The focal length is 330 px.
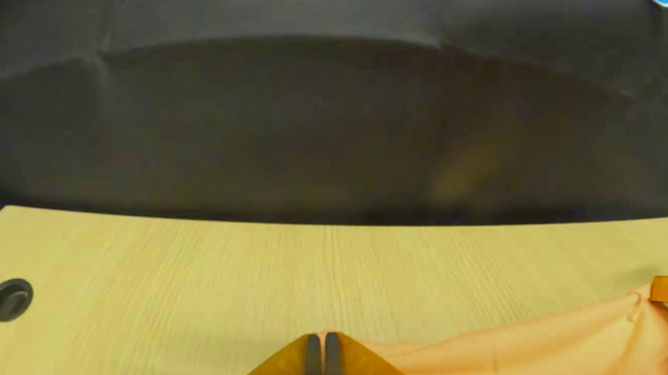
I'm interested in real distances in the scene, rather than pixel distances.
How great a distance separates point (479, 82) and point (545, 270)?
0.725 ft

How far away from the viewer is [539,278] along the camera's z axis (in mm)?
259

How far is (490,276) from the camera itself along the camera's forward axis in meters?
0.261

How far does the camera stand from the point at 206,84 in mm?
252

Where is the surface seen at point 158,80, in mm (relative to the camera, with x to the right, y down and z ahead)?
(-155, -110, 244)

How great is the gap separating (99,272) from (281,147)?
204mm

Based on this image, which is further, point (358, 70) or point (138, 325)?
point (358, 70)

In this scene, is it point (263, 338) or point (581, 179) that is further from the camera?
point (581, 179)

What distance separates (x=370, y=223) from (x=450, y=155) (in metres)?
0.115

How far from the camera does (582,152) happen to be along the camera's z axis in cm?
31.8

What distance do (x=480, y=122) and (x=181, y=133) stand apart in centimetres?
28.3

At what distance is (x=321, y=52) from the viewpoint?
24.9cm

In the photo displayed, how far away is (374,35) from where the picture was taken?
0.246m

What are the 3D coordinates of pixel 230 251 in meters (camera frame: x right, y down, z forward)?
(-0.089, 0.062, 0.262)

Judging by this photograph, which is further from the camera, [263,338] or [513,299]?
[513,299]

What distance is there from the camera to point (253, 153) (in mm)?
285

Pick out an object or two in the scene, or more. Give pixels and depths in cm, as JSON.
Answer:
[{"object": "wooden table", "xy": [160, 303], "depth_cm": 19.4}]

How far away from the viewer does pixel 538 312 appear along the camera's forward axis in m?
0.217
